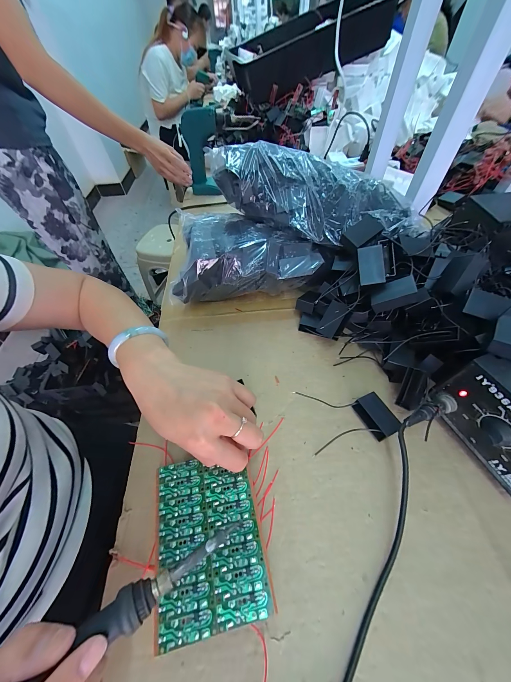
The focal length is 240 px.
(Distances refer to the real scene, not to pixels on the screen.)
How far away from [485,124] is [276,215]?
119.8 cm

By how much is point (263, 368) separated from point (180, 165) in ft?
2.071

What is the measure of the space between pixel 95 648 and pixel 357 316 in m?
0.367

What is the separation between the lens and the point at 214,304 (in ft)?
1.342

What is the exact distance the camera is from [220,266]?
0.342 m

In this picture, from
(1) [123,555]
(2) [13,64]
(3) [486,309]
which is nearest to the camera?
(1) [123,555]

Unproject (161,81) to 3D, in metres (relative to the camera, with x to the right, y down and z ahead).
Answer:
(-0.584, -1.602, 1.463)

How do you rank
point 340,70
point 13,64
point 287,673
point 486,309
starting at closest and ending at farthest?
1. point 287,673
2. point 486,309
3. point 13,64
4. point 340,70

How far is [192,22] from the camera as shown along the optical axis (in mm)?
1368

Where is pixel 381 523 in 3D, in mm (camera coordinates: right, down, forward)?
(120, 174, 226)

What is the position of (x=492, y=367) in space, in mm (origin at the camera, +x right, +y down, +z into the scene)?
(218, 24, 218)

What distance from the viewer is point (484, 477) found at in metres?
0.245

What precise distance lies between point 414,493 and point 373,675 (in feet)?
0.443

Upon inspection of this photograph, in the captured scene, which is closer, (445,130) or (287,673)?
(287,673)

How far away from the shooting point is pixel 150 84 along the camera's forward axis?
148.1cm

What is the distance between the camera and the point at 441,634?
0.184 metres

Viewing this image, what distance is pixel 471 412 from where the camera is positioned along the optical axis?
241 millimetres

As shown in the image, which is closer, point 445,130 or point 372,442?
point 372,442

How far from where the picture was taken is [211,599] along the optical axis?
192mm

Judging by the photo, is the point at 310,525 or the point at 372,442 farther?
the point at 372,442

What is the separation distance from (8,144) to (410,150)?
1094 millimetres

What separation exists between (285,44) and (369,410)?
1.108 metres

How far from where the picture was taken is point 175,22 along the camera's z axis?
1328 millimetres
